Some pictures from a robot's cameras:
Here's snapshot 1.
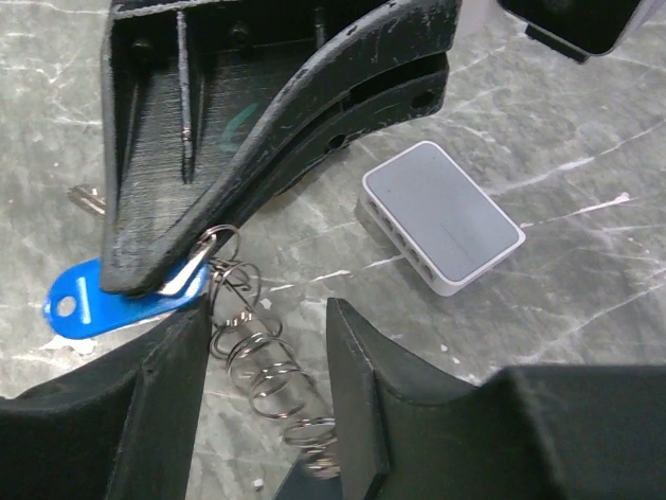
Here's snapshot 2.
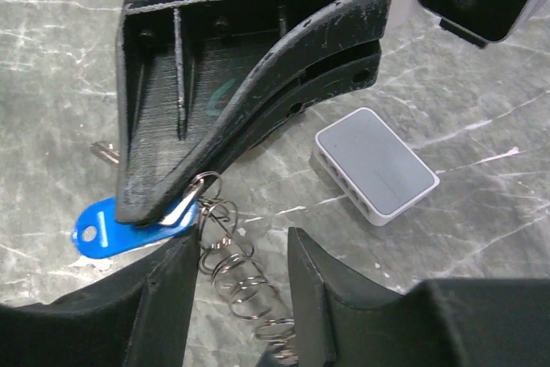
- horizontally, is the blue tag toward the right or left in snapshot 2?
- Left.
